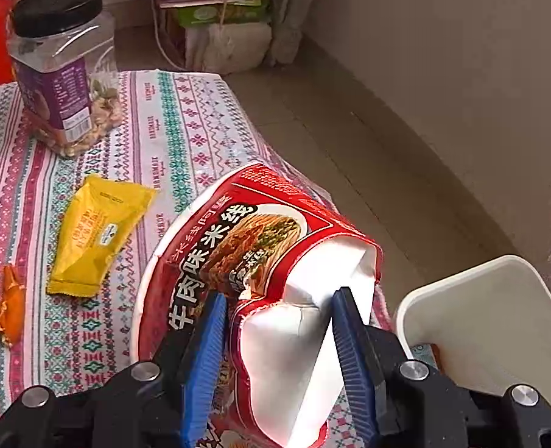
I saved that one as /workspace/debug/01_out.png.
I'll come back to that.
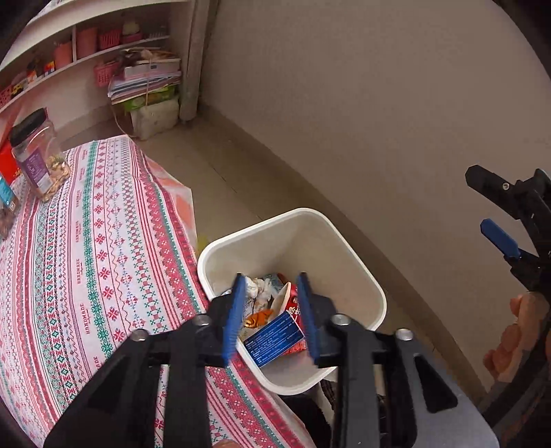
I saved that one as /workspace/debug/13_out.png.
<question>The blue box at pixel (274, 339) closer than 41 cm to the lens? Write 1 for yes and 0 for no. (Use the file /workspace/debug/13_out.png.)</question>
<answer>1</answer>
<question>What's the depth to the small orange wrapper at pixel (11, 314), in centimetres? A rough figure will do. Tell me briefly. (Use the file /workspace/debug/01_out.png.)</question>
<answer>It's roughly 24 cm from the lens.</answer>
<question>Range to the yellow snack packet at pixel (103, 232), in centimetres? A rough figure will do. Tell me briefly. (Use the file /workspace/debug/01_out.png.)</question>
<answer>31 cm, roughly.</answer>
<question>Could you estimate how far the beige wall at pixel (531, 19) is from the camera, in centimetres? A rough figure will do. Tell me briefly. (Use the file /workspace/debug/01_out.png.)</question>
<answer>Close to 46 cm.</answer>
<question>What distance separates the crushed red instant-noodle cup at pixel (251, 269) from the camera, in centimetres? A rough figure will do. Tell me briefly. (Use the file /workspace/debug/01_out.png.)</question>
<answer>The depth is 12 cm.</answer>
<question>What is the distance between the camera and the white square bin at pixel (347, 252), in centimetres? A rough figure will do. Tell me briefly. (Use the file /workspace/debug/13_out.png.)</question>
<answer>Approximately 32 cm.</answer>
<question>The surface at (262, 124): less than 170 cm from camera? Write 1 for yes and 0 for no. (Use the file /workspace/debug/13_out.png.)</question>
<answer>1</answer>
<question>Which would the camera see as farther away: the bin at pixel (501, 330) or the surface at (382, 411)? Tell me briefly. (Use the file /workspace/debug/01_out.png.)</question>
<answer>It's the bin at pixel (501, 330).</answer>
